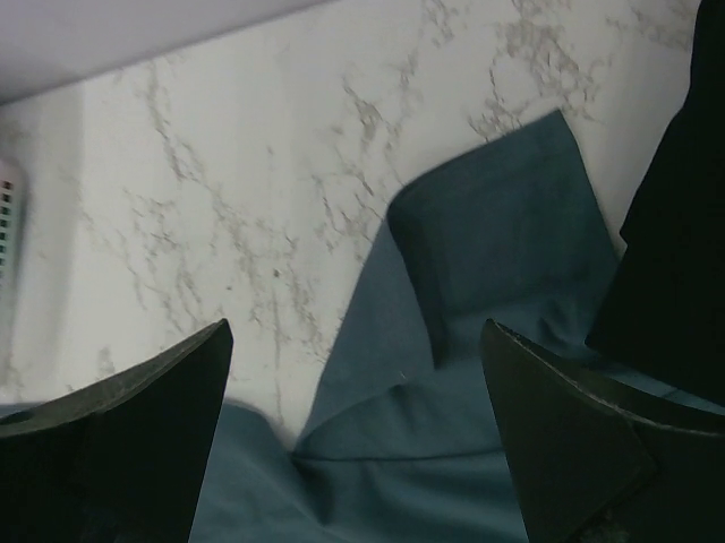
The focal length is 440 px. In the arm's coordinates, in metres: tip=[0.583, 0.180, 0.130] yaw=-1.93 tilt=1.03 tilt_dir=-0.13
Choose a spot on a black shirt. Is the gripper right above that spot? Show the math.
Black shirt: pixel (680, 226)
Spot straight below the gripper: (423, 331)
Gap right in the image ~ 0.116 m
Gap up in the image ~ 0.042 m
Image right, in the arm's axes = (cos(yaw), sin(yaw)) = (cos(-1.93), sin(-1.93)) = (-0.352, -0.936)
Image up, in the arm's axes = (-sin(yaw), cos(yaw)) = (0.936, -0.352)
Move = gap right * image right + gap up * image up = 0.116 * (-0.352, -0.936) + 0.042 * (0.936, -0.352) = (-0.002, -0.123) m
New position = tip + move = (0.583, 0.180) + (-0.002, -0.123) = (0.581, 0.057) m
Distance to move = sqrt((-0.002)**2 + (-0.123)**2) = 0.123 m
Lined up (within 0.02 m)? 0.123 >= 0.02, so no
